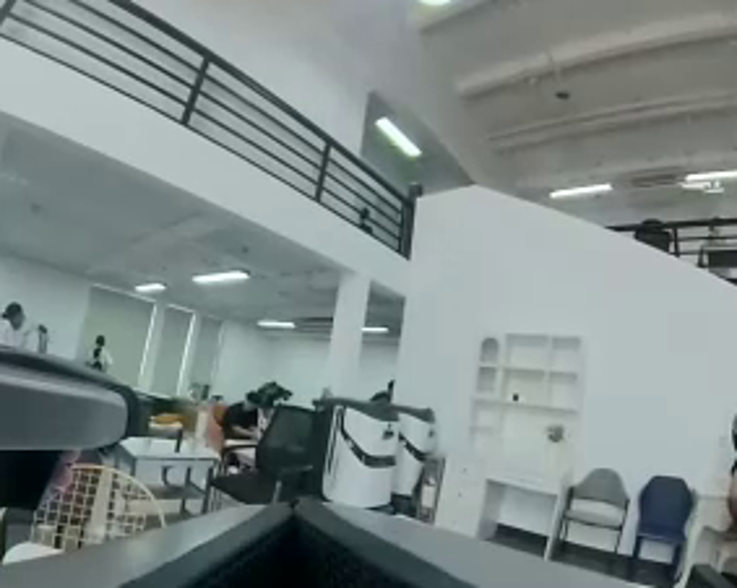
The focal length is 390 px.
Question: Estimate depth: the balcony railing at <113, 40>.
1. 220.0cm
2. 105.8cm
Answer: 1.

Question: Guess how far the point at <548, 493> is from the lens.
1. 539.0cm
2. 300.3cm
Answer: 2.

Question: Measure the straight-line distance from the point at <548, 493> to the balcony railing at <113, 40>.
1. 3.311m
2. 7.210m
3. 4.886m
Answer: 3.

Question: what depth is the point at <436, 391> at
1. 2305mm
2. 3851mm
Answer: 2.

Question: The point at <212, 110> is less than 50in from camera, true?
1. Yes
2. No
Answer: 2.

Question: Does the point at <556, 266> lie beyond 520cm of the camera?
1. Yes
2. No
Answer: 2.

